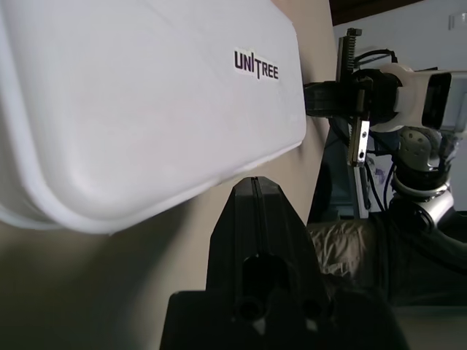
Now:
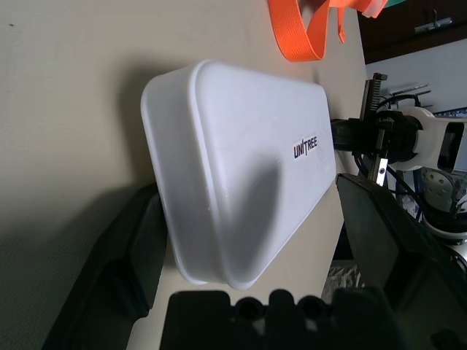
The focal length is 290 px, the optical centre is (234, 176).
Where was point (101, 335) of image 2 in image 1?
on the gripper
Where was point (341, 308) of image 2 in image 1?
on the gripper
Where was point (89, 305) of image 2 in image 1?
on the gripper
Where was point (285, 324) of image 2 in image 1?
on the gripper
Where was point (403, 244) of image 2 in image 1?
on the gripper
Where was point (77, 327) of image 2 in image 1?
on the gripper
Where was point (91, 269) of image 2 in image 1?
on the gripper
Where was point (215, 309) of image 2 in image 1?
on the gripper
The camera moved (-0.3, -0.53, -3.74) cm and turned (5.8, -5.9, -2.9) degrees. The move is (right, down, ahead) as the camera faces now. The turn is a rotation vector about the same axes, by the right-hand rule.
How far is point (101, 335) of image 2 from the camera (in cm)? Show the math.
In image 1: it moves with the camera, so can't triangulate
Estimated depth ≈ 7.1 cm
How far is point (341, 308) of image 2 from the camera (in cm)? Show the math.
In image 1: it moves with the camera, so can't triangulate
Estimated depth ≈ 6.2 cm
